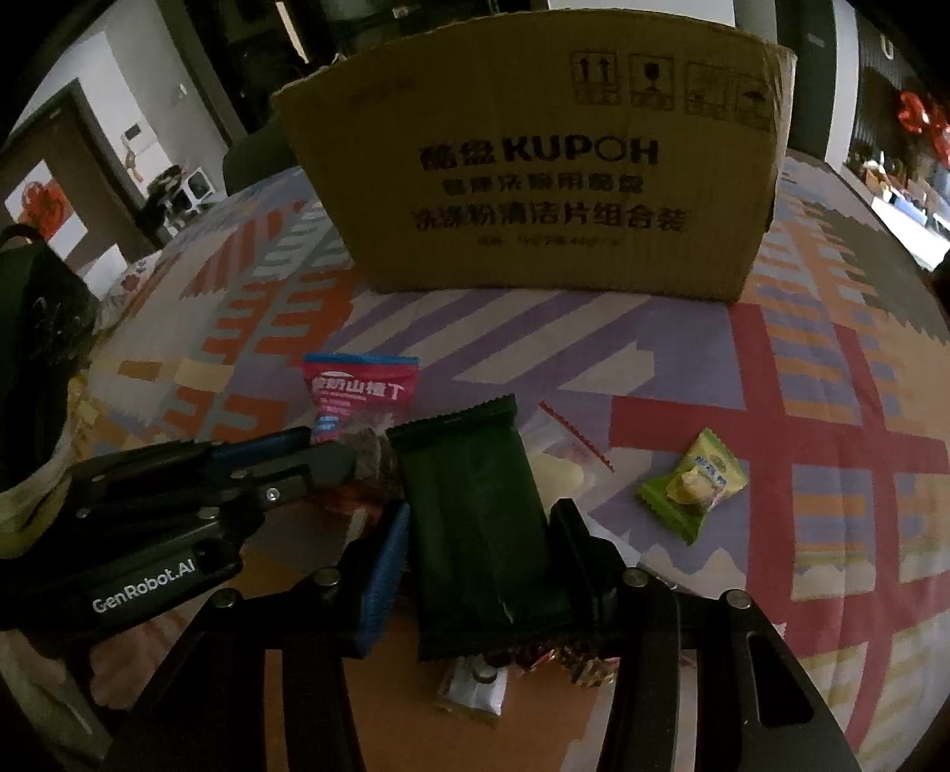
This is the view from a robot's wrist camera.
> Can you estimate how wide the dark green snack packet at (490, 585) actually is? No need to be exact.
approx. 0.04 m
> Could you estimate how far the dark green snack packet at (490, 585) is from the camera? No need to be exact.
approx. 0.10 m
